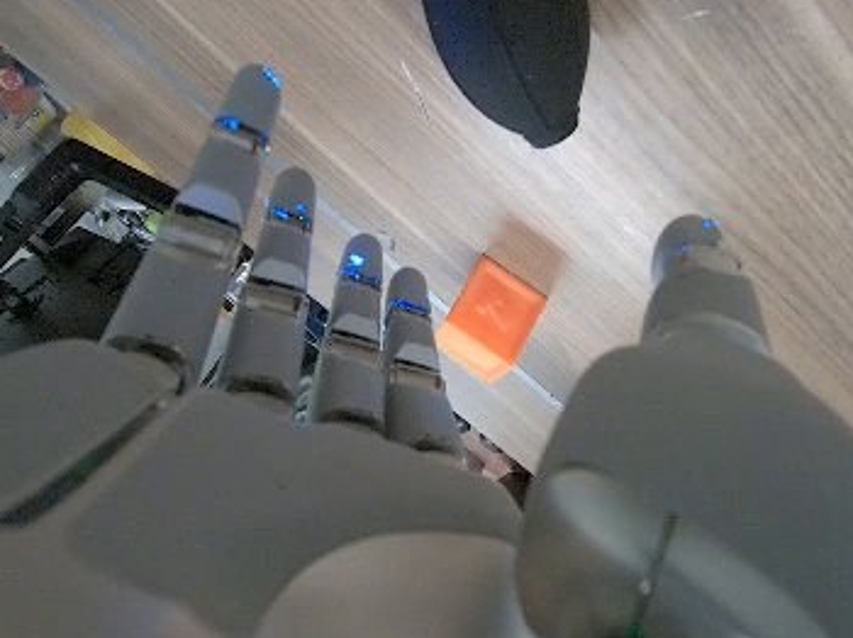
estimated width of the orange block (cm) ... 5.5
